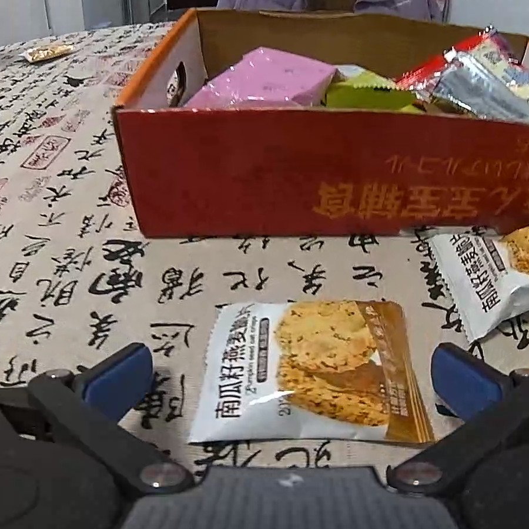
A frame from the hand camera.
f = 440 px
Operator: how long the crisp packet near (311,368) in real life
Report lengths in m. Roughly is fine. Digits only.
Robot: 0.08
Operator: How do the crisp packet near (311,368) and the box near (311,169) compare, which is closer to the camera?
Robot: crisp packet
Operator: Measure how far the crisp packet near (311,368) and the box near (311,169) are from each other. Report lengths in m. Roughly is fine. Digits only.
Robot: 0.09
